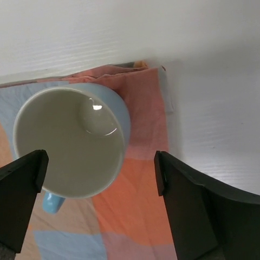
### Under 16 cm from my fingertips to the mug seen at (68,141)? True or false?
true

